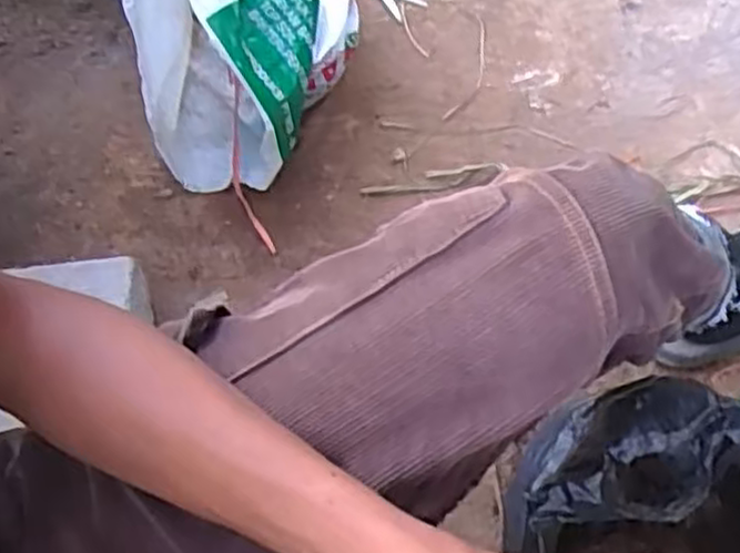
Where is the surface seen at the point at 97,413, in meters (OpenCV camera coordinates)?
(-0.129, 0.065, 0.388)

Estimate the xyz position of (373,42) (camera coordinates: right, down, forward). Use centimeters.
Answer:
(0.4, -31.6, 105.9)

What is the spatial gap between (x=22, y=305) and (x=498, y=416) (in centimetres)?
24.1

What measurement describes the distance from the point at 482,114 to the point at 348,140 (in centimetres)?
17.3

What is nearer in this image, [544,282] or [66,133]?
[544,282]

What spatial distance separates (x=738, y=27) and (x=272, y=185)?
67.1 cm

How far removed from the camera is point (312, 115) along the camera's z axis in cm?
99.5

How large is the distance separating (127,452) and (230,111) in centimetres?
61.0

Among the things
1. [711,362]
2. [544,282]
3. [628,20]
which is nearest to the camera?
[544,282]

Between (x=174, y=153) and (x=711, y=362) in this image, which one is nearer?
(x=711, y=362)

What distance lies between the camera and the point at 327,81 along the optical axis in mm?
934

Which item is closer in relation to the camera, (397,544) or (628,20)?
(397,544)

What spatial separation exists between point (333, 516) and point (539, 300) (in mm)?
136

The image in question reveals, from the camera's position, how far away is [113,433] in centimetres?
38.9

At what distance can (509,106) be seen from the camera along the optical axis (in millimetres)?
1007

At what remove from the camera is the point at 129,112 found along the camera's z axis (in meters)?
0.994

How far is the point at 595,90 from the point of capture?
3.324 ft

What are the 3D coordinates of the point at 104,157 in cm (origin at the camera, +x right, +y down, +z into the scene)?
(-32.4, -14.5, 97.2)

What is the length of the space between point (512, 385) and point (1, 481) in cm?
29.9

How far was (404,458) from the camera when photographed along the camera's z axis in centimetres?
39.6

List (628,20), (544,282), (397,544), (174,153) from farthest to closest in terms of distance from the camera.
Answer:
(628,20) → (174,153) → (544,282) → (397,544)

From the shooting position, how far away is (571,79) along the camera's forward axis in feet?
3.359

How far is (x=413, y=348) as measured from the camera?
392 millimetres
